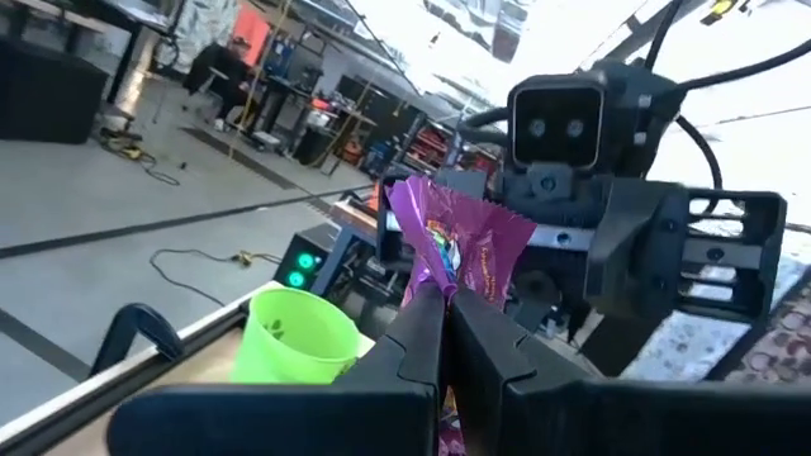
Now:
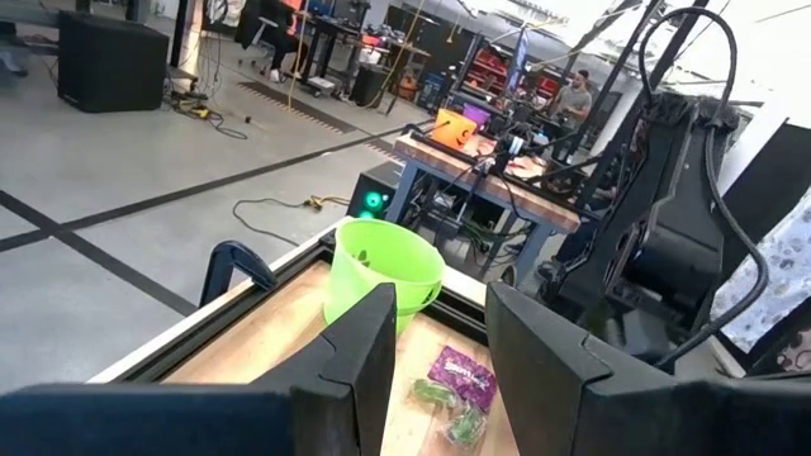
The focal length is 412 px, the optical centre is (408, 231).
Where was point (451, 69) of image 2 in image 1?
[395, 140]
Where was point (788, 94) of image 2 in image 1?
hidden
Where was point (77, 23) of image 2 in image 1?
[4, 45]
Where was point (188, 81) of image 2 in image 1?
[123, 120]
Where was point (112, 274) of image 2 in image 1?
out of view
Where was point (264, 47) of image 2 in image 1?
[211, 97]
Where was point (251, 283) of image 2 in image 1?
[155, 351]
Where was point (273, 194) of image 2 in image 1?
[199, 245]
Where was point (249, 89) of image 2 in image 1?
[189, 135]
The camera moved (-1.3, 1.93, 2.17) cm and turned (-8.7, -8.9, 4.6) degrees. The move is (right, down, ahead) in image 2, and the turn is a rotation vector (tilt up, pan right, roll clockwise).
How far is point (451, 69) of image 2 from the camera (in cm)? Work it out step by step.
Match in image 1: (395, 140)
Lens distortion: small
Corrected for the turn = (395, 140) rotated by (8.7, 8.9, -4.6) degrees = (450, 70)
Disparity in x = 450 - 451 = -1 px, too small to triangulate
Estimated depth ≈ 518.1 cm
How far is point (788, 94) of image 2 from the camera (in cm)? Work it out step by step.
Match in image 1: hidden, so can't triangulate
Estimated depth ≈ 355.5 cm
